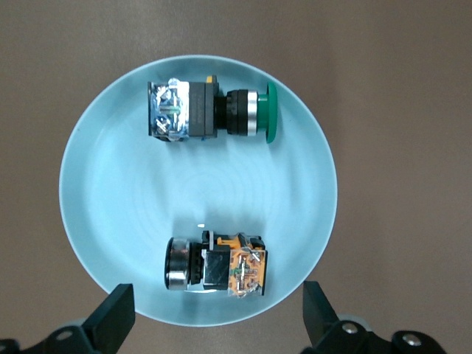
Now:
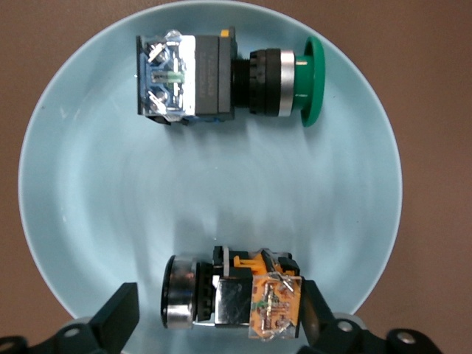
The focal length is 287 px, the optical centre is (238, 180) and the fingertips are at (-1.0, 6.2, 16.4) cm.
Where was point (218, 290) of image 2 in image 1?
[205, 260]
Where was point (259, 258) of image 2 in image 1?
[236, 239]
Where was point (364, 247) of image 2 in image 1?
[313, 230]
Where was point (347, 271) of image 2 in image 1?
[302, 247]
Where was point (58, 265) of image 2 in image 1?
[85, 244]
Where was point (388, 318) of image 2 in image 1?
[336, 284]
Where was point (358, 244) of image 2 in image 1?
[309, 228]
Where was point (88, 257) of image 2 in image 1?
[107, 239]
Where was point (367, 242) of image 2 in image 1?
[315, 226]
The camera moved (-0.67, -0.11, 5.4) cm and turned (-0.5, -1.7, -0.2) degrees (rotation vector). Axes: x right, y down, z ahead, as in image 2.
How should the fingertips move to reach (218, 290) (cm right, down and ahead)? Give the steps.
Same point in image 1: (205, 260)
Lens distortion: small
Corrected for the turn = (205, 260) rotated by (0.5, 1.7, 0.2) degrees = (213, 257)
Disparity in y = 257 - 290 = -33 px
Pixels from centre = 257 - 180 = 77 px
Depth = (focal length * move down - pixels from centre * move ahead) / disparity = (287 * (-0.11) - 77 * 5.4) / (-33) = (-31.57 - 415.8) / (-33) = -447.37 / (-33) = 13.6 cm
Right of the camera = (x - centre x) * depth / focal length = (218 - 238) * 13.6 / 287 = -0.9 cm
Down from the camera = (y - centre y) * depth / focal length = (290 - 180) * 13.6 / 287 = 5.2 cm
From the fingertips = (right, down, depth) - fingertips = (-0.9, 5.2, 13.6) - (-1.0, 6.2, 16.4) = (0.1, -1.0, -2.8) cm
Would the fingertips close on that exact spot? maybe
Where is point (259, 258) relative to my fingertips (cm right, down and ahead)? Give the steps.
Same point in image 1: (236, 239)
Lens distortion: small
Corrected for the turn = (236, 239) rotated by (0.5, 1.7, 0.2) degrees = (244, 236)
Disparity in y = 236 - 258 = -22 px
Pixels from centre = 236 - 180 = 56 px
Depth = (focal length * move down - pixels from centre * move ahead) / disparity = (287 * (-0.11) - 56 * 5.4) / (-22) = (-31.57 - 302.4) / (-22) = -333.97 / (-22) = 15.2 cm
Right of the camera = (x - centre x) * depth / focal length = (259 - 238) * 15.2 / 287 = 1.1 cm
Down from the camera = (y - centre y) * depth / focal length = (258 - 180) * 15.2 / 287 = 4.1 cm
From the fingertips = (right, down, depth) - fingertips = (1.1, 4.1, 15.2) - (-1.0, 6.2, 16.4) = (2.1, -2.1, -1.2) cm
Would the fingertips close on that exact spot? no
